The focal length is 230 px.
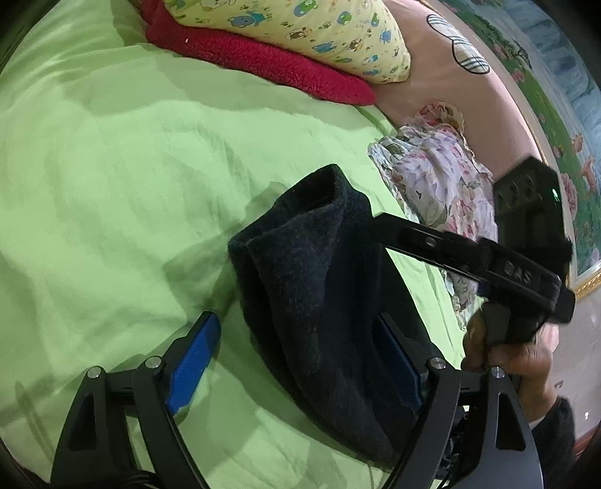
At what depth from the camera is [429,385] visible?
0.202 ft

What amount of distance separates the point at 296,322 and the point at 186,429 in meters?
0.072

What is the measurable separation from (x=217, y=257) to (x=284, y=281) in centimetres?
4.7

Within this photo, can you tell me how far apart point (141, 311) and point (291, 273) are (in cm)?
6.7

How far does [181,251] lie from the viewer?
0.340 ft

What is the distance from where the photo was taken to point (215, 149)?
13.8cm

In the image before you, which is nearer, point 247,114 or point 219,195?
point 219,195

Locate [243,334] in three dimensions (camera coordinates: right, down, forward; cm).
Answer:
(-2.7, 4.2, 11.1)

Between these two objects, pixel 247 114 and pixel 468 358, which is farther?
pixel 247 114

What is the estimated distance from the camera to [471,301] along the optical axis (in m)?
0.422

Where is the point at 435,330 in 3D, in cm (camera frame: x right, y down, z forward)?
(22.4, 12.4, 30.8)

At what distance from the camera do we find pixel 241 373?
0.102 meters

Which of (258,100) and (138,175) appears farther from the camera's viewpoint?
(258,100)

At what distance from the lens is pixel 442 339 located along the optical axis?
1.065 feet

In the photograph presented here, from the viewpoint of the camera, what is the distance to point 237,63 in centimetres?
19.4

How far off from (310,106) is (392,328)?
31.4cm

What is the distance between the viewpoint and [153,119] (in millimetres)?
110

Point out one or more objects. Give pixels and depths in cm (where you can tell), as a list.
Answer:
- pants (319, 301)
- green bed sheet (113, 188): 8.5 cm
